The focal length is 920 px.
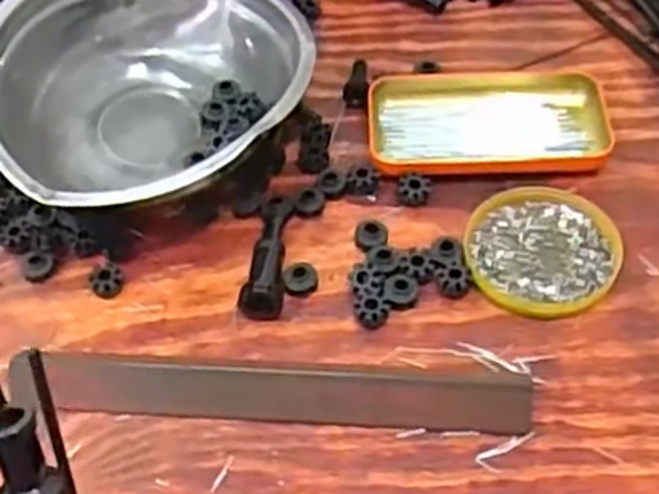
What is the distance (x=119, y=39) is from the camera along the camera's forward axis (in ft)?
2.033

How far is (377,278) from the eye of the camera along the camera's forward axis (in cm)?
51.1

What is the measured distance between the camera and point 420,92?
0.620 meters

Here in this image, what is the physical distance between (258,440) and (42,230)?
19.6cm

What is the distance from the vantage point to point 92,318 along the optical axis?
0.518 metres

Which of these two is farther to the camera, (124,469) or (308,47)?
(308,47)

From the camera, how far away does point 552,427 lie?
0.461m

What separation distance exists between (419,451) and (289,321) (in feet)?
0.342

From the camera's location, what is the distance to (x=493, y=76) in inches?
24.65

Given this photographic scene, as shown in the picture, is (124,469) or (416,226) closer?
(124,469)

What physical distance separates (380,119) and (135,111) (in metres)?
0.162

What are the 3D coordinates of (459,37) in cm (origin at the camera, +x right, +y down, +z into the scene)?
(9.2, -14.9, 66.1)

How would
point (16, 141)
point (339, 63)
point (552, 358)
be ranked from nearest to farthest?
point (552, 358)
point (16, 141)
point (339, 63)

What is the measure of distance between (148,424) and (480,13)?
0.390m

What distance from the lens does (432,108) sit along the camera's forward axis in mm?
612

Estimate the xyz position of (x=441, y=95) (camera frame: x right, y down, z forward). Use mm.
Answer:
(75, -101, 618)

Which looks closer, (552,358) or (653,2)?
(552,358)

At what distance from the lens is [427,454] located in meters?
0.454

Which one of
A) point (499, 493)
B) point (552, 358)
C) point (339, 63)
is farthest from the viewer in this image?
point (339, 63)

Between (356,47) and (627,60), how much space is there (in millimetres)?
185

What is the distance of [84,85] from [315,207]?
17.9 centimetres

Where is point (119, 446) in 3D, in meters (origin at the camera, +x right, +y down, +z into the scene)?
(-0.107, 0.102, 0.465)

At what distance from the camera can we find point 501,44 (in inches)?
25.74
